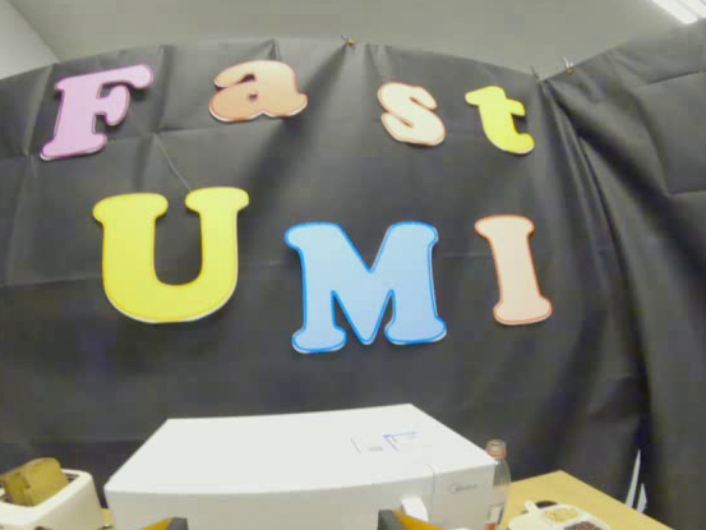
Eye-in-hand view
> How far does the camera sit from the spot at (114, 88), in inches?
36.6 inches
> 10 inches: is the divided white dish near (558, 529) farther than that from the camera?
yes
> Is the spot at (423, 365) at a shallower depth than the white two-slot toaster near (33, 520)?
no
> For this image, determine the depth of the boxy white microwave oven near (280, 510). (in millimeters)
343 millimeters
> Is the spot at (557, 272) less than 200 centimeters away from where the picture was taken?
yes
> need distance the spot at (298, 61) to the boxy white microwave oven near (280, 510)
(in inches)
49.4 inches
